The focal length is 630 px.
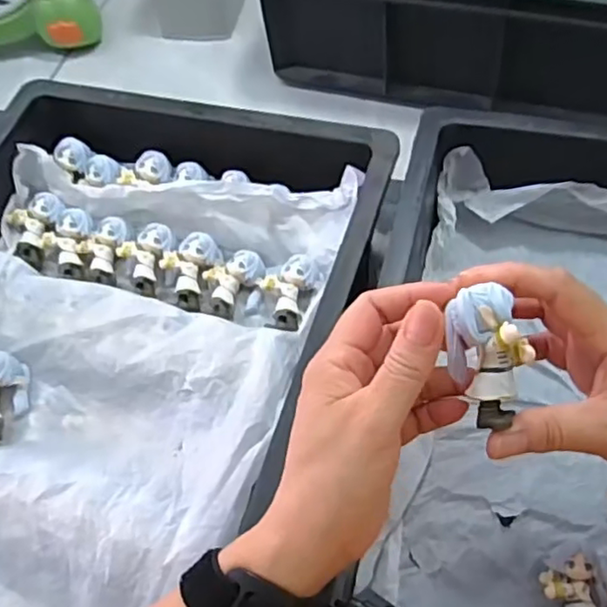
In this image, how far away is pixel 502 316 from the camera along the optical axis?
0.865 feet

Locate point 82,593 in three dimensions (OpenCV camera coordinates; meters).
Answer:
(-0.130, 0.173, 0.360)

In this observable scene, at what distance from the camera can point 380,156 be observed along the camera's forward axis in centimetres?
48.2

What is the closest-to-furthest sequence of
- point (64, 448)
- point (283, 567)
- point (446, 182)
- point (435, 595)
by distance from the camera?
1. point (283, 567)
2. point (435, 595)
3. point (64, 448)
4. point (446, 182)

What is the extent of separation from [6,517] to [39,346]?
133mm

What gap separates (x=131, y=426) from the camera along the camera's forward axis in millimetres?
433

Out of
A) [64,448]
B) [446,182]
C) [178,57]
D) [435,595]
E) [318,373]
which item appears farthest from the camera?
[178,57]

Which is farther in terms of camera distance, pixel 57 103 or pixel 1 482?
pixel 57 103

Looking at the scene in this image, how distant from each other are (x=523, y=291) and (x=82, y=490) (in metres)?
0.287

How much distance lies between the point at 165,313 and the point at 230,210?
0.324ft

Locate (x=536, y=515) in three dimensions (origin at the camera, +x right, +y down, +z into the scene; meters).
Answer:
(0.159, 0.144, 0.392)

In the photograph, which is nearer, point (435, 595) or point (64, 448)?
point (435, 595)

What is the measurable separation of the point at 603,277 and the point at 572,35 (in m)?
0.206

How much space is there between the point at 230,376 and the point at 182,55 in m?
0.462

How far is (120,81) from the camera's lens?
0.738m

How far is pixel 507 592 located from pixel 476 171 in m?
0.328

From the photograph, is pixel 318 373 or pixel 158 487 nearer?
pixel 318 373

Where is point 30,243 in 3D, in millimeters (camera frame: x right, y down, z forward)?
(-212, -40, 541)

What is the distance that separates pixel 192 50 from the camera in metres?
0.765

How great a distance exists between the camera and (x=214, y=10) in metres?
0.740

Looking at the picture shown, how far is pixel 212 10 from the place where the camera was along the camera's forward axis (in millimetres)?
739

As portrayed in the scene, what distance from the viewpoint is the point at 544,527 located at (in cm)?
38.8

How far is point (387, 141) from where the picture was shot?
0.497 m
